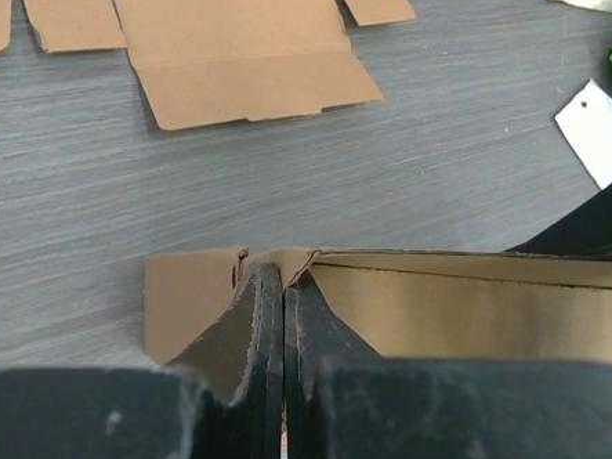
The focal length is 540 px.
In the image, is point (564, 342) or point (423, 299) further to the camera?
point (564, 342)

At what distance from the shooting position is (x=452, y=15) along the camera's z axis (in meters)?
0.502

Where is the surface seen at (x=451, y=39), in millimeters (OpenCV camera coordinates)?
(134, -175, 495)

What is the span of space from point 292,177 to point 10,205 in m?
0.186

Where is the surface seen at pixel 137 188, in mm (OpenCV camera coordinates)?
(-109, -26, 348)

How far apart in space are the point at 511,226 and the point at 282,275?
1.293ft

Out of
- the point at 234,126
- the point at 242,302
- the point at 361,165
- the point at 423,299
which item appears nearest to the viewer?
the point at 242,302

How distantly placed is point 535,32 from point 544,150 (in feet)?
0.420

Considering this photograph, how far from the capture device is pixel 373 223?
0.420 m

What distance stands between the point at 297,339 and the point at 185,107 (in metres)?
0.289

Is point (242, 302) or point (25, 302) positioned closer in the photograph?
point (242, 302)

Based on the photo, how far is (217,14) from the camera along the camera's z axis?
0.394m

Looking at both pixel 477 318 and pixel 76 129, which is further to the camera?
pixel 76 129

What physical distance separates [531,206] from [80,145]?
38.3 centimetres

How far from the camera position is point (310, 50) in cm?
42.1

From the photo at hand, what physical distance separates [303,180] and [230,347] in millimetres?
317

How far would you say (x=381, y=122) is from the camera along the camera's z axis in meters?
0.442

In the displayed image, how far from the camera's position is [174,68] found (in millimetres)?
369

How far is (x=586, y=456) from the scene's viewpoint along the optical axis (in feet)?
0.104

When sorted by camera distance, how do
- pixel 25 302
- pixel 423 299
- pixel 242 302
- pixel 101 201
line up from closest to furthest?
pixel 242 302, pixel 423 299, pixel 25 302, pixel 101 201

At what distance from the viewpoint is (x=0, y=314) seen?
30.2 centimetres

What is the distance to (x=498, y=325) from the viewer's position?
20.4 centimetres

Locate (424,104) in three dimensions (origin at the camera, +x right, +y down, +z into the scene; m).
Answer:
(0.102, -0.108, 0.466)
